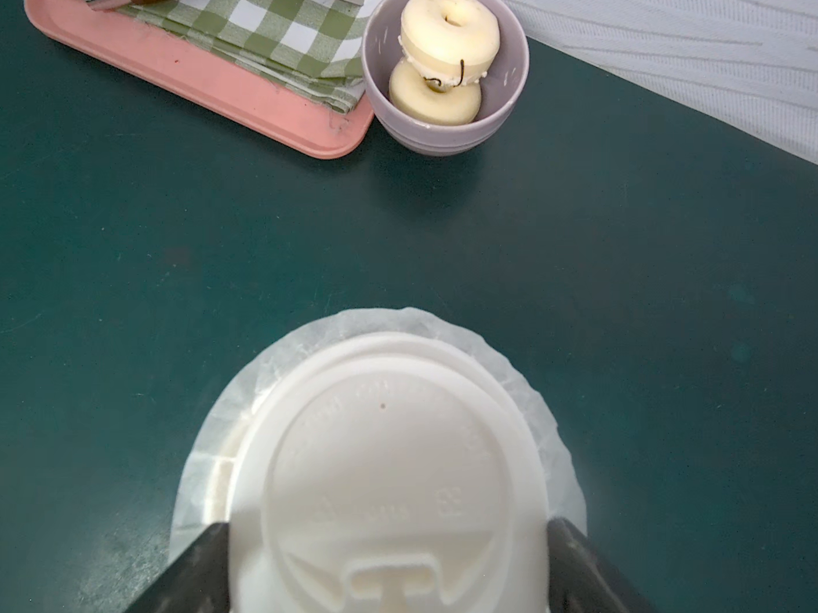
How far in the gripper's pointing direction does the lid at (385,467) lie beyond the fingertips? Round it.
It's 1 cm.

